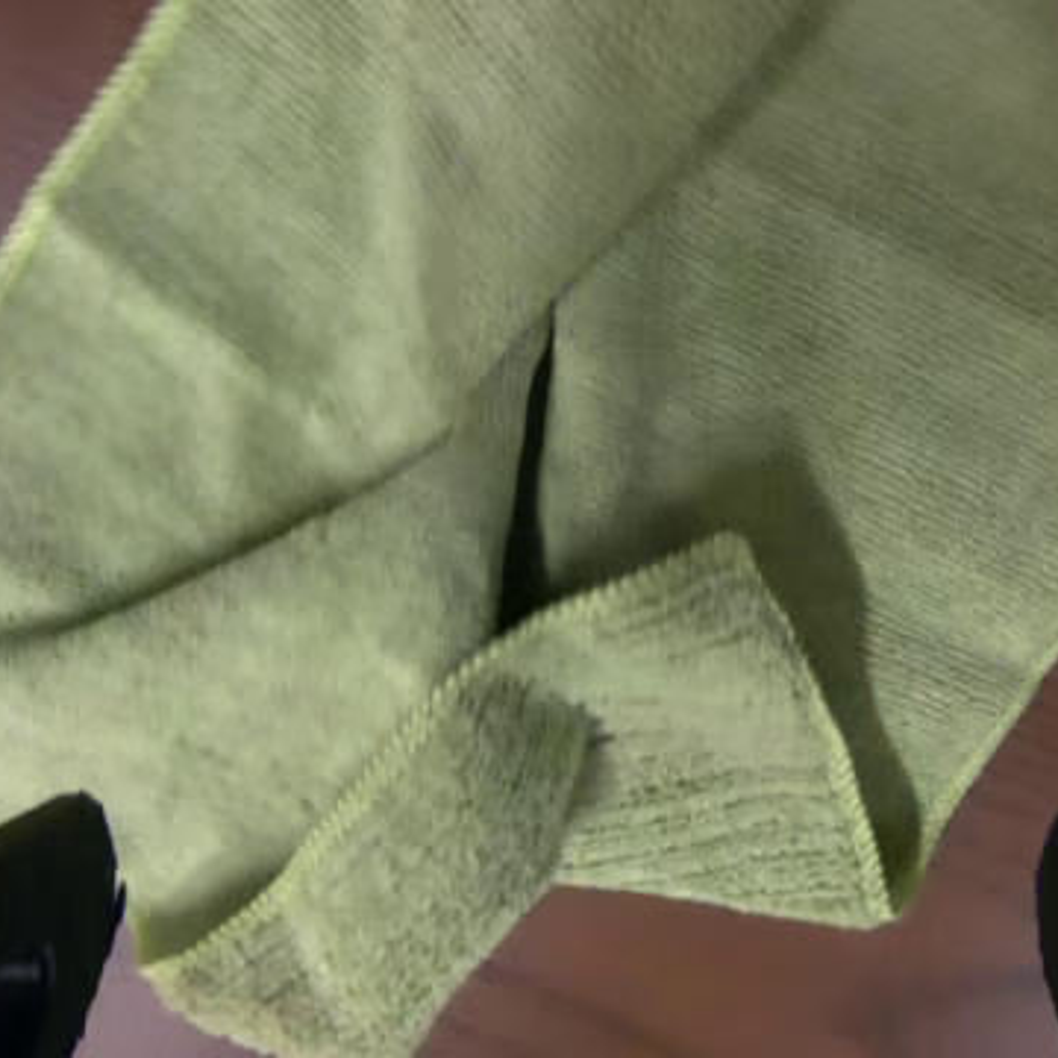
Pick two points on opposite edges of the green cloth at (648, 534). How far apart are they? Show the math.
Real span ≈ 22.6 cm
Opposite edges: (73, 135), (979, 763)
Span in pixels = √((979 − 73)² + (763 − 135)²) = 1102 px
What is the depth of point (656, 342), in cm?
18.5
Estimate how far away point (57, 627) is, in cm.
20.9
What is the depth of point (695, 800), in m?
0.21
